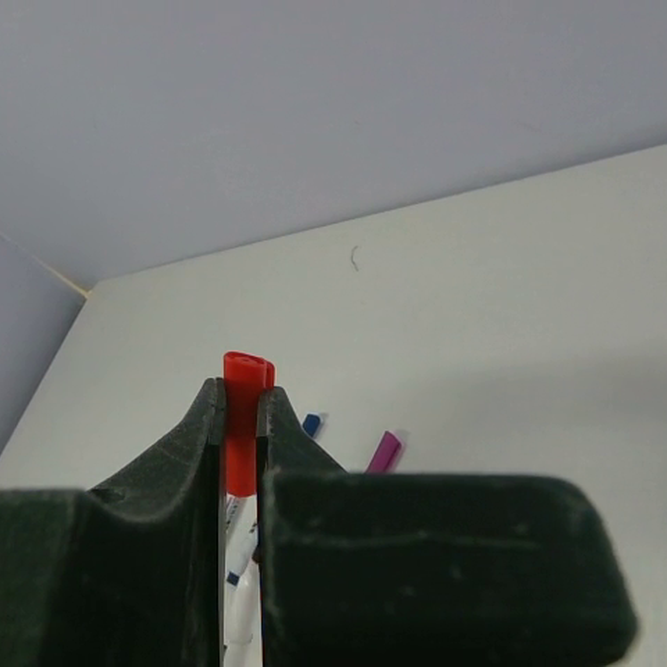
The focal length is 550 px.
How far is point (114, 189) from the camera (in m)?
0.645
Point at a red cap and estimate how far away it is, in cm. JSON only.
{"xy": [249, 374], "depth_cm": 14.5}
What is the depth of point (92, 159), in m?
0.610
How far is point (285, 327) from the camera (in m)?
0.534
